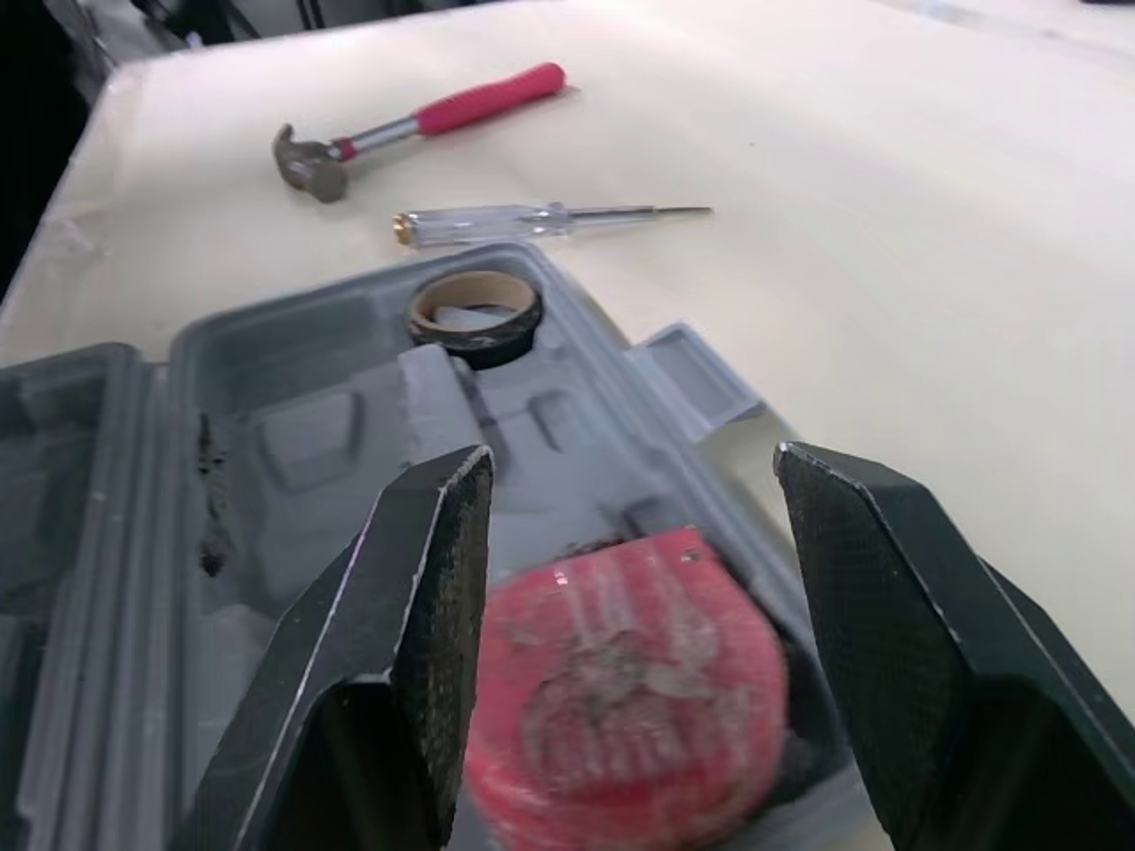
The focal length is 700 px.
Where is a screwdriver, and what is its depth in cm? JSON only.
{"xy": [550, 217], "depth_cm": 28.1}
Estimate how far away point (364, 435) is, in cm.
19.4
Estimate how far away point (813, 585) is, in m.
0.104
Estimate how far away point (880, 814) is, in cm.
7.2
